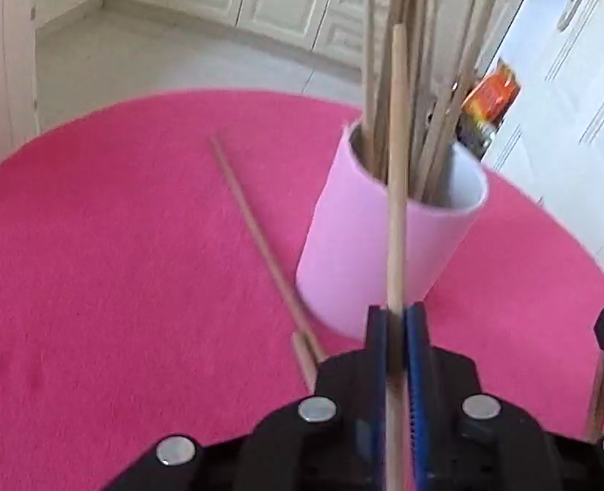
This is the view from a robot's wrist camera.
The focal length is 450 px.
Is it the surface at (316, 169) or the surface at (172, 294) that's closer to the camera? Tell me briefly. The closer one is the surface at (172, 294).
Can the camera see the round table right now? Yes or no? Yes
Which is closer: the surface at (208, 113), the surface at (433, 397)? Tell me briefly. It's the surface at (433, 397).
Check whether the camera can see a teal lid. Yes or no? No
